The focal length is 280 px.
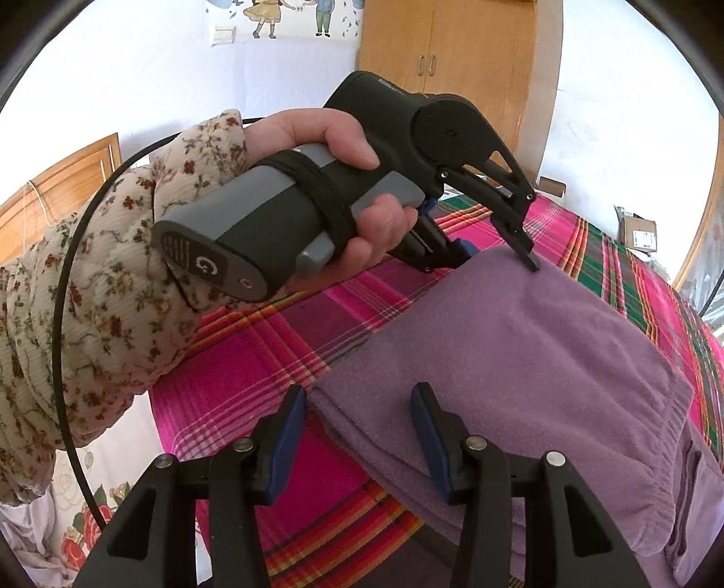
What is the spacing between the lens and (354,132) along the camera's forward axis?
0.320ft

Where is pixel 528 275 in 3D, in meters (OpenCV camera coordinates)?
(0.122, -0.029, 0.170)

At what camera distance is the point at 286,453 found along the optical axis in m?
0.081

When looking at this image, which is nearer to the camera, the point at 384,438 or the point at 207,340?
the point at 384,438

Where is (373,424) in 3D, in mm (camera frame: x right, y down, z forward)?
(6, 43, 106)

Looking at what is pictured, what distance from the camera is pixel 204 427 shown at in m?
0.107

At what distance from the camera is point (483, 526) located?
4.3 cm

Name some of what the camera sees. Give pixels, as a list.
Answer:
- purple fleece garment [520, 362]
- wooden wardrobe [452, 59]
- black cable [59, 315]
- sleeve [91, 294]

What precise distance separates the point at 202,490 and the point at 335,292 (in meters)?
0.143

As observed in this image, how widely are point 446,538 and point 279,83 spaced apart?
1.300 metres

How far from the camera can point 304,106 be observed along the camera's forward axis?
93.7cm

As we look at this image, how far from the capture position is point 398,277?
0.656ft

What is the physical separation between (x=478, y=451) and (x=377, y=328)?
0.335 ft

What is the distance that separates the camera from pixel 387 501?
9.3cm

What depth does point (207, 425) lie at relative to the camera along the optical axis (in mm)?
108

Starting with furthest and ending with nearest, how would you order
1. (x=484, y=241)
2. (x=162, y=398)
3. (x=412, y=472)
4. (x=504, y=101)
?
(x=504, y=101) → (x=484, y=241) → (x=162, y=398) → (x=412, y=472)

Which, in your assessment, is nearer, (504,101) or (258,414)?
(258,414)

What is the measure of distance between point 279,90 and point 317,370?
3.939 feet
